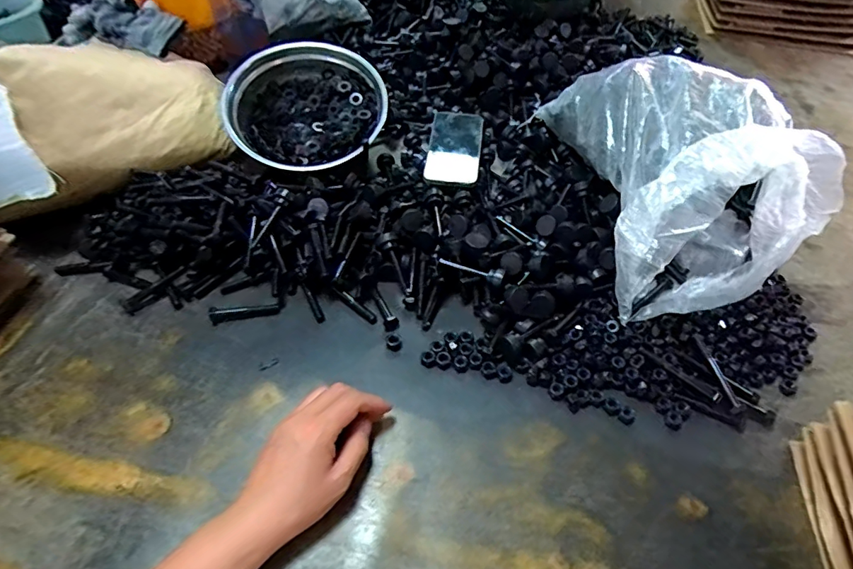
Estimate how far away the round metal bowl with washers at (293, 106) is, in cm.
68.2
